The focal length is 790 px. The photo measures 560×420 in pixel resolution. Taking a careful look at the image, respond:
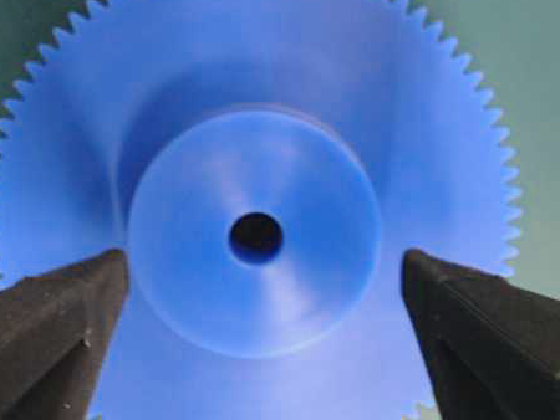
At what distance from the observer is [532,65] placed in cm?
19.8

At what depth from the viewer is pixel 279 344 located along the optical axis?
17.0 cm

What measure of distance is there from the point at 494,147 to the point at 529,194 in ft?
0.11

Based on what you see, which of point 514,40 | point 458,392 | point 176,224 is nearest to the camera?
point 458,392

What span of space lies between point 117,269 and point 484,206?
8.1cm

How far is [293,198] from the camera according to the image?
16.5cm

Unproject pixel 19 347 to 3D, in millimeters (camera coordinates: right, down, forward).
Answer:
(-35, 18, 105)

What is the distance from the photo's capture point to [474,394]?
0.426 ft

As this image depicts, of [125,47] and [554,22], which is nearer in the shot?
[125,47]

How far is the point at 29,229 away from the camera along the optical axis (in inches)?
6.73

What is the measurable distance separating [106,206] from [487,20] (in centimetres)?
10.2

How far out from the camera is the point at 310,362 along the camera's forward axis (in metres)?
0.18

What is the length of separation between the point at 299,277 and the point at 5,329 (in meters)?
0.07

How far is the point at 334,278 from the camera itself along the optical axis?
0.17 m

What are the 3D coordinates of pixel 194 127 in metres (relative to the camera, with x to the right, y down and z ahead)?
(-0.017, -0.017, 0.162)

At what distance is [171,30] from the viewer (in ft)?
0.54

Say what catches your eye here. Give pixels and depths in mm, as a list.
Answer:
- small gear [255,241]: 174 mm

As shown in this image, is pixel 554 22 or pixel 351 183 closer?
pixel 351 183
